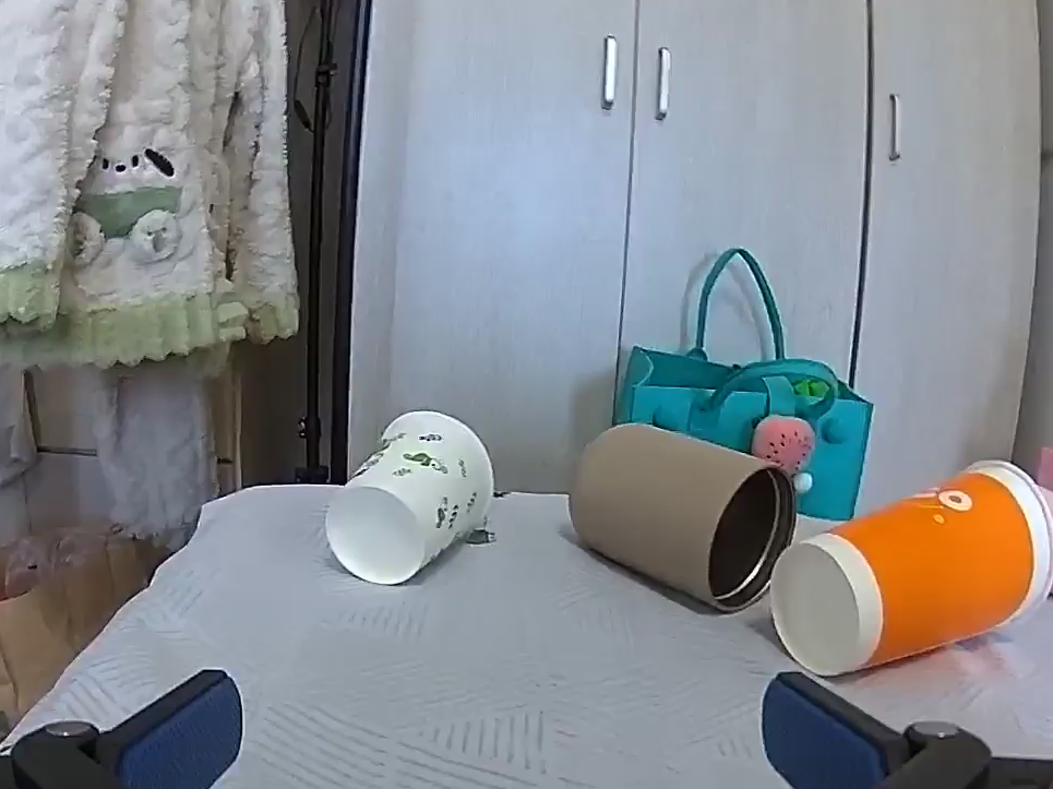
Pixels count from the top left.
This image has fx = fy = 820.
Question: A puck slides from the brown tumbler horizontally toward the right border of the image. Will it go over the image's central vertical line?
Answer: no

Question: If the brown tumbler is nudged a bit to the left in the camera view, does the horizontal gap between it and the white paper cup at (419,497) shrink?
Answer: yes

